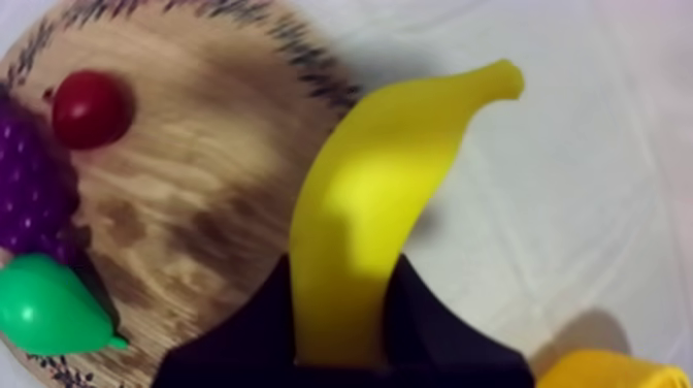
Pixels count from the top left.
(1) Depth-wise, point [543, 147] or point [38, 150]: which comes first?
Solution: Point [38, 150]
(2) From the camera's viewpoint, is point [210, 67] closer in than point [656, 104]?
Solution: Yes
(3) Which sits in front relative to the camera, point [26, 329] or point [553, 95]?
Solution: Point [26, 329]
